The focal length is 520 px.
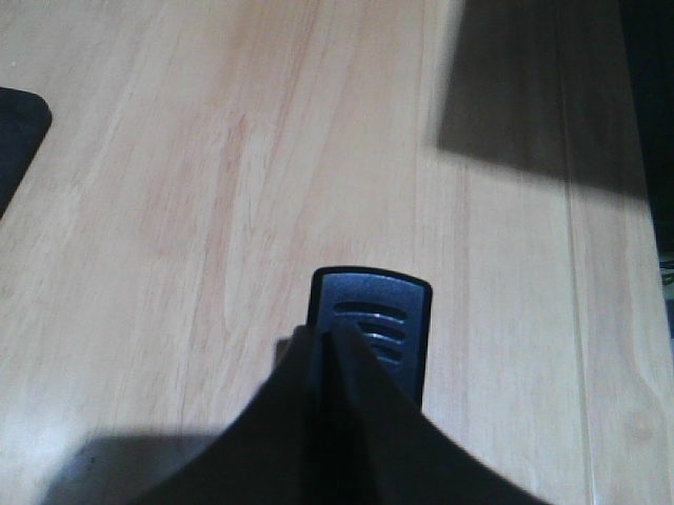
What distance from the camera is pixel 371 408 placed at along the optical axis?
0.268 feet

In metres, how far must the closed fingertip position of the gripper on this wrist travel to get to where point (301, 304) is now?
0.10

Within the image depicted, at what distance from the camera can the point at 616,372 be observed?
21.1 centimetres

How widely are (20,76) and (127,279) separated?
0.13 metres

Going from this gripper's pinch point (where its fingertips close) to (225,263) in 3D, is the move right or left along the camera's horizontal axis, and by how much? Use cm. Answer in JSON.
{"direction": "left", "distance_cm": 4.3}

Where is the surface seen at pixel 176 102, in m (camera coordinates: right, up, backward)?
(-0.074, 0.065, -0.264)

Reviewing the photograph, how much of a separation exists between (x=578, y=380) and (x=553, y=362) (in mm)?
11

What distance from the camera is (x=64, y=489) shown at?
18.5cm

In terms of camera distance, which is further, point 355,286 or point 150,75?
point 150,75

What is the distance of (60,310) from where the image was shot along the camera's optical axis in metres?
0.22

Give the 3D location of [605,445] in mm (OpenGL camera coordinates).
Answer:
(106, -81, -199)

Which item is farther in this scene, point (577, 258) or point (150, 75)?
point (150, 75)

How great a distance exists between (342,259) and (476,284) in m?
0.06

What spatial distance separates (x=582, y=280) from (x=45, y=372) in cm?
22.3

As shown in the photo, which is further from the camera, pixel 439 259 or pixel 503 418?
pixel 439 259

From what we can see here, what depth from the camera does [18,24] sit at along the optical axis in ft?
0.91

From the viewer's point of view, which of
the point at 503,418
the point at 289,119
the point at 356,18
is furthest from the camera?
the point at 356,18

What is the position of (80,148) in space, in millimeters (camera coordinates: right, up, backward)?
(-116, 39, -251)

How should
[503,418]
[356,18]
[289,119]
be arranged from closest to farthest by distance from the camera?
[503,418] < [289,119] < [356,18]

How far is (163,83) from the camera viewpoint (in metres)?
0.27

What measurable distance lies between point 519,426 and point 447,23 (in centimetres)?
21.4

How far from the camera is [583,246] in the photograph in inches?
9.18

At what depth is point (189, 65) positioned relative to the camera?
272 millimetres

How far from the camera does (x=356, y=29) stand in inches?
11.56

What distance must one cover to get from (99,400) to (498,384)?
0.15m

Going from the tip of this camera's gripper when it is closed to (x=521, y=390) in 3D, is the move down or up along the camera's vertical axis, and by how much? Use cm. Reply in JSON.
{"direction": "down", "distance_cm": 3.2}

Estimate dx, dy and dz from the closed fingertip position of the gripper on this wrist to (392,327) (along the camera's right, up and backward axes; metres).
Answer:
(0.016, 0.008, -0.002)
